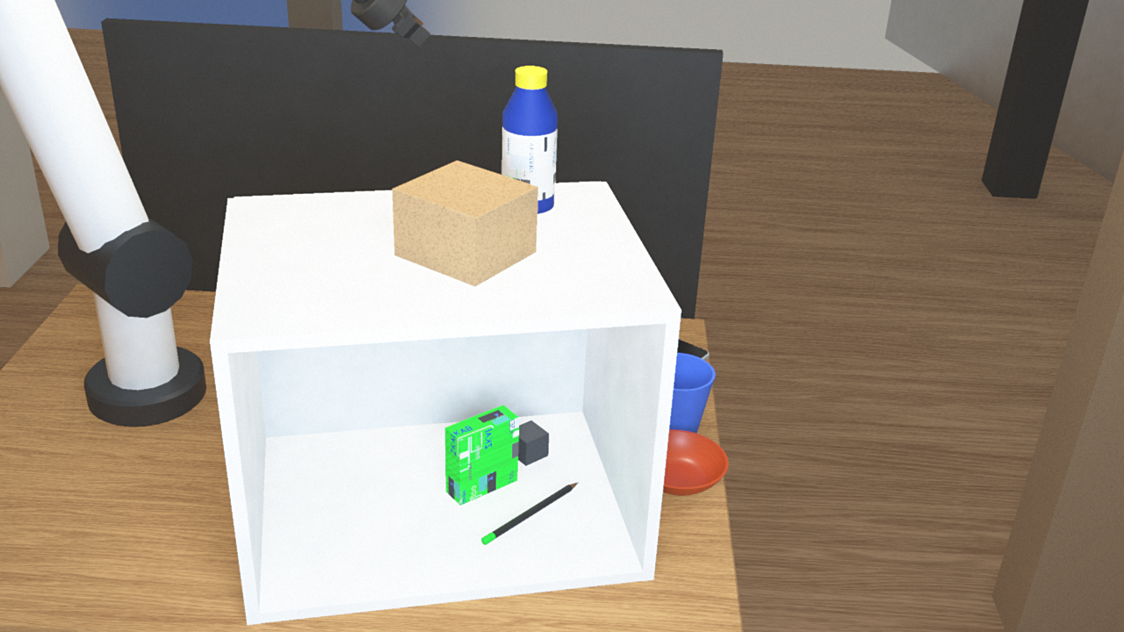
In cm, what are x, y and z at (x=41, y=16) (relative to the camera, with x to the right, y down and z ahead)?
(-48.9, -28.2, 108.2)

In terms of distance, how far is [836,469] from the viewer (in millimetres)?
2803

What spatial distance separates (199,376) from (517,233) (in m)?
0.53

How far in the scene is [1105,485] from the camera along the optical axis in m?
2.10

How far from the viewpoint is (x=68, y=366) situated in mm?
1422

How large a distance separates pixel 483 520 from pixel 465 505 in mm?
31

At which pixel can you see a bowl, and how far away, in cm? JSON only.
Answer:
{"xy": [692, 463], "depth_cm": 128.8}

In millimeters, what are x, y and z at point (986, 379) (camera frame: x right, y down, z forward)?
(1177, 176, 3190)

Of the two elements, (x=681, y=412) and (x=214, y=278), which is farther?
(x=214, y=278)

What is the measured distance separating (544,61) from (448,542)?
0.79 meters

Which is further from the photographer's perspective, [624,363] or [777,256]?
[777,256]

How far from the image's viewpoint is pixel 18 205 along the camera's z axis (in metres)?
3.44

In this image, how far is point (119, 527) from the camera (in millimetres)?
1166

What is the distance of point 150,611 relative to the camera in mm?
1067

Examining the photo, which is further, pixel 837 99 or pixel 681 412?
pixel 837 99

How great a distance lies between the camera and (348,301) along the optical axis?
0.97 metres

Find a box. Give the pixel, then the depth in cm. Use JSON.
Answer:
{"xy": [481, 454], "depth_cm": 118.5}

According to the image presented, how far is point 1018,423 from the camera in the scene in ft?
9.86

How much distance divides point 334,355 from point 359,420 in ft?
0.29
